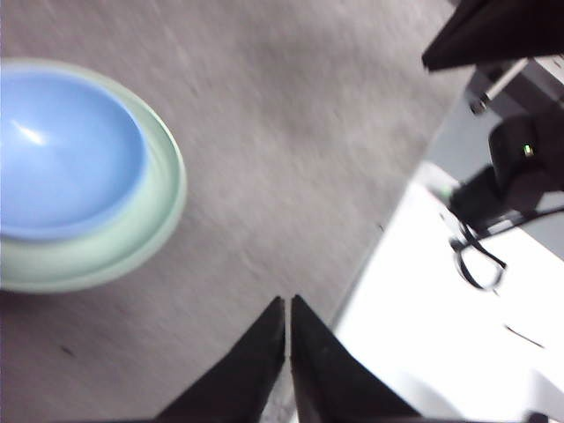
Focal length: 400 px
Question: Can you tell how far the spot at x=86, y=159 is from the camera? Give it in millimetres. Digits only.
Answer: 312

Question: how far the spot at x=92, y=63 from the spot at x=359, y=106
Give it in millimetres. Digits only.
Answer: 328

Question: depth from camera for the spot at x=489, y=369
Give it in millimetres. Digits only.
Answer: 413

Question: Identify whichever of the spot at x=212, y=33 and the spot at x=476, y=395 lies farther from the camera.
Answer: spot at x=212, y=33

